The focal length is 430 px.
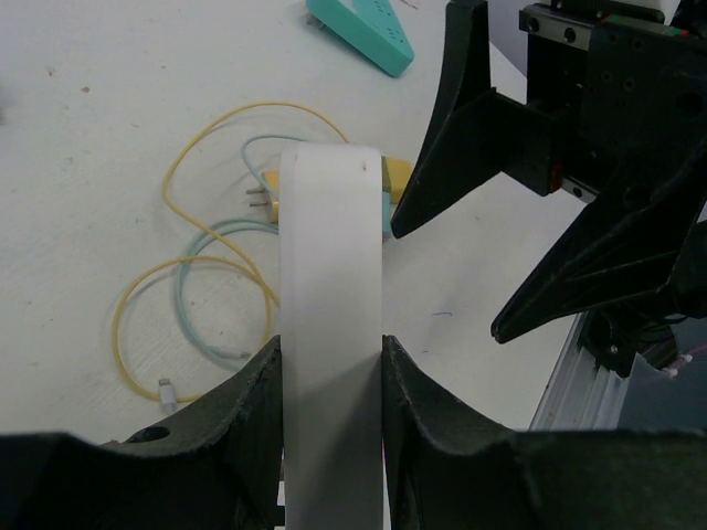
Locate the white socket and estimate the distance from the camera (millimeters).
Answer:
(329, 260), 122 millimeters

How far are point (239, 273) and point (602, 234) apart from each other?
26.5cm

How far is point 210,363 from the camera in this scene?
31.1 centimetres

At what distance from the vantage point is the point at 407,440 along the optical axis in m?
0.081

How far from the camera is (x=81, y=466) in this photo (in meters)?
0.037

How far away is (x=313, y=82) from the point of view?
461mm

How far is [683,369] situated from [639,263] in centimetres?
48.0

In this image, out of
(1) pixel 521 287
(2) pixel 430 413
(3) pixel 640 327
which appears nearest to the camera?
(2) pixel 430 413

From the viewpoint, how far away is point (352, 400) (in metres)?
0.123

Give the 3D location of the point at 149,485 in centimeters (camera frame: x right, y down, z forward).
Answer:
(-2.2, 2.3, 4.5)

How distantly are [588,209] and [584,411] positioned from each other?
354mm

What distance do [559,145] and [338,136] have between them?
276mm

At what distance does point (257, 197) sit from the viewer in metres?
0.380

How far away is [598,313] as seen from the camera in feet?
1.636

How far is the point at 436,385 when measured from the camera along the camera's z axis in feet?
0.321

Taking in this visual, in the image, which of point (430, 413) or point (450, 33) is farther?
point (450, 33)

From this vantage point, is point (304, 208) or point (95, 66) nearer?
point (304, 208)

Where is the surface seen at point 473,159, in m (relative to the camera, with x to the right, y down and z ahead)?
(0.064, -0.062, 0.245)

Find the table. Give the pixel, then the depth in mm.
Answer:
(99, 133), 341 mm
